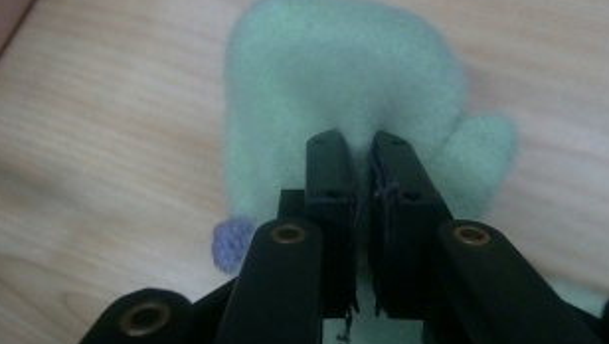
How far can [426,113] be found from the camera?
0.438 ft

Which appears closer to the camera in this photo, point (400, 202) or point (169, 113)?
point (400, 202)

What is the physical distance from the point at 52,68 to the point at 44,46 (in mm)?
13

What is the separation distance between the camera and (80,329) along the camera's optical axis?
179 mm

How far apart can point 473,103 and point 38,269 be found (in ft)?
0.647

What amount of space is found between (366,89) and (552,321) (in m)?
0.085

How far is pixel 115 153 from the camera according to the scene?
0.634 ft

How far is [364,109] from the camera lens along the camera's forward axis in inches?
4.79

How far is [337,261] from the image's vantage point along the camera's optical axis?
0.247 feet

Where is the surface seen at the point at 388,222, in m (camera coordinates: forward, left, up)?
(0.076, -0.015, -0.009)

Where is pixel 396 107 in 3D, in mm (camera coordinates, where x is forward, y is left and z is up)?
(126, -27, 19)

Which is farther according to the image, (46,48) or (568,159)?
(46,48)

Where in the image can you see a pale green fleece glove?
(339, 72)

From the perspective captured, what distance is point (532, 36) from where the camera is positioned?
180 millimetres

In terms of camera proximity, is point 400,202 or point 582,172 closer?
point 400,202

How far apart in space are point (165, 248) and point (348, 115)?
104 mm

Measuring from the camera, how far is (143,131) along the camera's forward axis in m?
0.194

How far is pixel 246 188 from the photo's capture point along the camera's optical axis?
0.144 m
